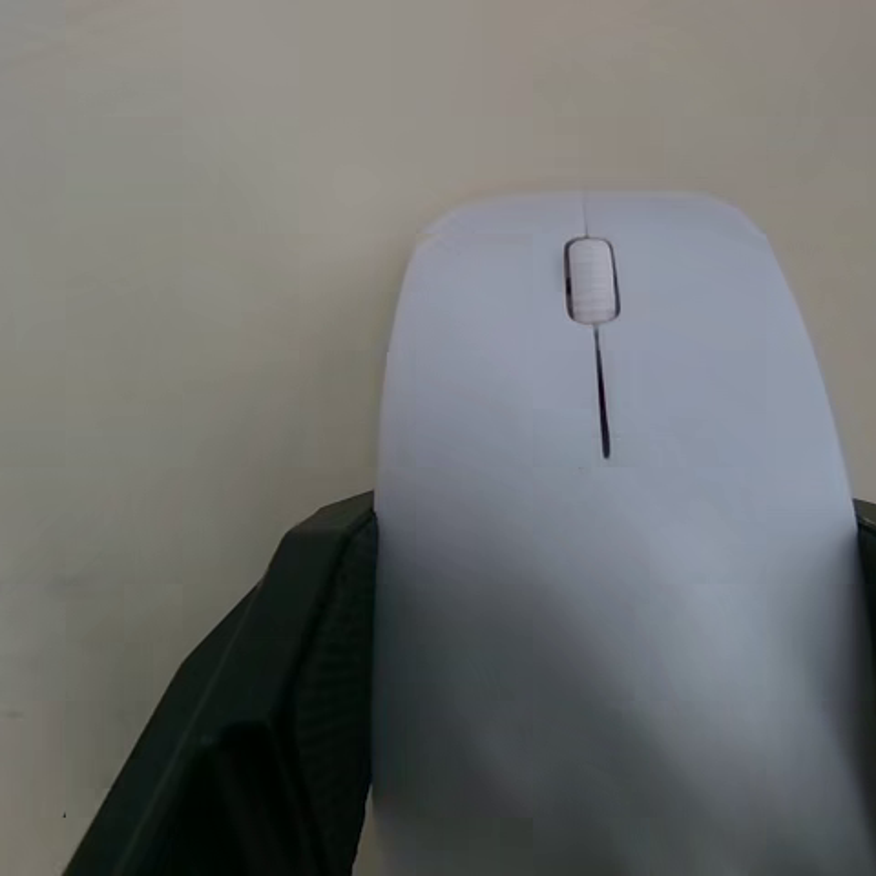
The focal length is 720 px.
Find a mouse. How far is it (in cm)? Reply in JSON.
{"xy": [625, 688], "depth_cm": 7.2}
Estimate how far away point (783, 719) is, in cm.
7.2
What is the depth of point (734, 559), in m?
0.078
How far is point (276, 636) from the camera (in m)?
0.064
